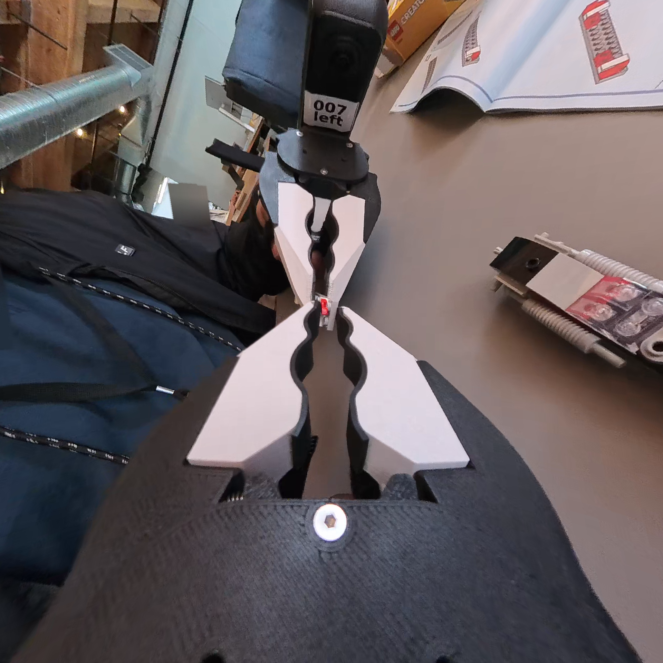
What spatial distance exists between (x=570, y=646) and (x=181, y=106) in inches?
267.98

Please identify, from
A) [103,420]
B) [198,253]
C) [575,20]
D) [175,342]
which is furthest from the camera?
[198,253]

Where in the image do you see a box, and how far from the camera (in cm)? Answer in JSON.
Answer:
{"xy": [412, 21], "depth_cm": 31.2}

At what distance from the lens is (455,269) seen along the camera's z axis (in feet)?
0.573

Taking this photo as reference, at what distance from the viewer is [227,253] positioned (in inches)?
17.61

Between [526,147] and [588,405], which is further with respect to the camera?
[526,147]

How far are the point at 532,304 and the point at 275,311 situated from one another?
0.364 m

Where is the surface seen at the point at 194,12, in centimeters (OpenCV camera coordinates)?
(-215.0, -502.7, 438.0)

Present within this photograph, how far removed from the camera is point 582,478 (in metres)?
0.097

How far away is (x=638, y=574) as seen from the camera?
0.265ft

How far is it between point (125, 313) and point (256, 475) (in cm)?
31.2

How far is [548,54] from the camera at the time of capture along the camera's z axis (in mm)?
170

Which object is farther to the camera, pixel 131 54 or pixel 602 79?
pixel 131 54

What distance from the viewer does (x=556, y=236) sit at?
13.2 cm

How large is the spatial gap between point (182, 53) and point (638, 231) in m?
6.884

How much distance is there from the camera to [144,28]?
4.573 metres

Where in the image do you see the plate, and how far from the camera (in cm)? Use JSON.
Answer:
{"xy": [328, 319], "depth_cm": 16.0}

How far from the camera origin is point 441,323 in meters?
0.169

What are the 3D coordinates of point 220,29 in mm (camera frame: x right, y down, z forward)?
(-1788, -4864, 4481)

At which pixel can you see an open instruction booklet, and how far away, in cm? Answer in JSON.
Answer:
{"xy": [556, 54], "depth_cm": 16.6}
